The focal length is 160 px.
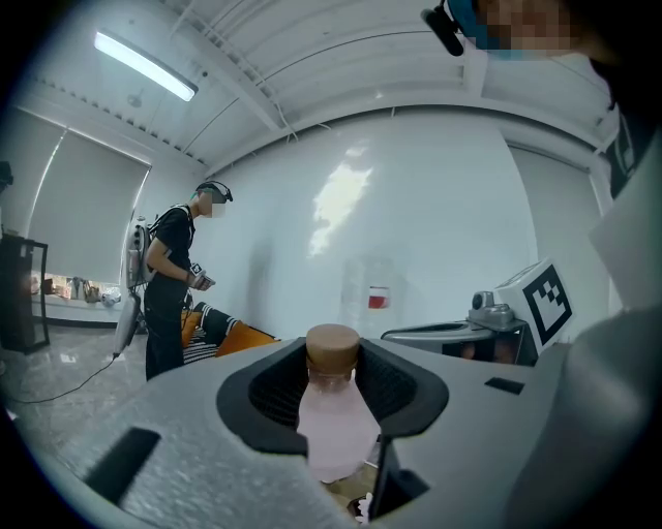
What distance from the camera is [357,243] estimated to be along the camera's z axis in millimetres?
1040

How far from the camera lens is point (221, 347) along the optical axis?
1.05 metres

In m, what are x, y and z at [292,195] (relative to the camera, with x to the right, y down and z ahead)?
(-0.358, -0.617, 1.345)

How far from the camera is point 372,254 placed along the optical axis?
98.8 centimetres

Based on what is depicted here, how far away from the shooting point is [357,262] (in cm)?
75.0

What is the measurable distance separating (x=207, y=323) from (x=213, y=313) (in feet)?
0.49

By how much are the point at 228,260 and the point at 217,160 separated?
1.89m

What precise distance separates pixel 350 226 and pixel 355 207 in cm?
15.5

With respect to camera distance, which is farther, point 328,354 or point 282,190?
point 282,190

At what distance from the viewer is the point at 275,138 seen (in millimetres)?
1483

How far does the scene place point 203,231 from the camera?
2010 millimetres

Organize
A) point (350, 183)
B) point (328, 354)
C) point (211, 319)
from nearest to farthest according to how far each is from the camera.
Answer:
1. point (328, 354)
2. point (350, 183)
3. point (211, 319)

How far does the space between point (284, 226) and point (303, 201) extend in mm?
270

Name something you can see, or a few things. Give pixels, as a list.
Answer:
- pale pink bottle (334,424)

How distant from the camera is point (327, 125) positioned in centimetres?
132.1

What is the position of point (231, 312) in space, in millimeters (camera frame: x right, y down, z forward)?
(-1068, 532, 1459)

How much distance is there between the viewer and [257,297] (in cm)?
133.1

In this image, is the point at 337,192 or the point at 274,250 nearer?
the point at 337,192
